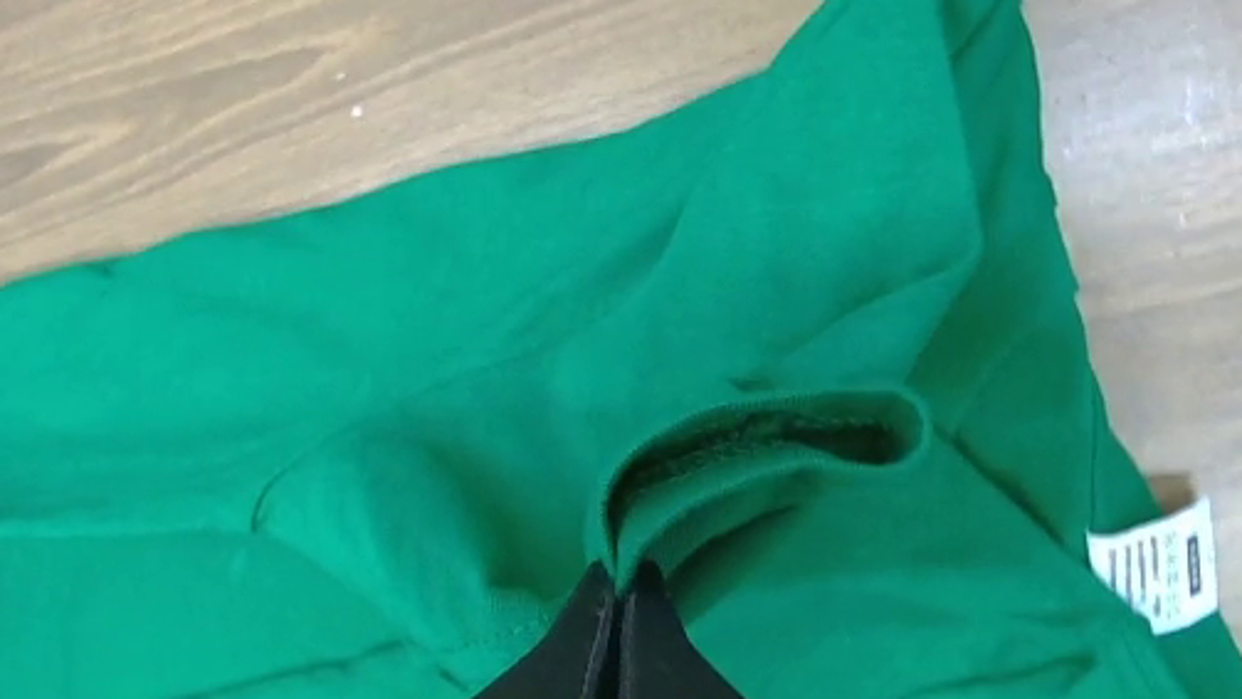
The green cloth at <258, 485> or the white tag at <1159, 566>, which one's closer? the white tag
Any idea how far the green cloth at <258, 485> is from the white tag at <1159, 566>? around 10.2 inches
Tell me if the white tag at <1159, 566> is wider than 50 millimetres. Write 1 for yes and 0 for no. 0
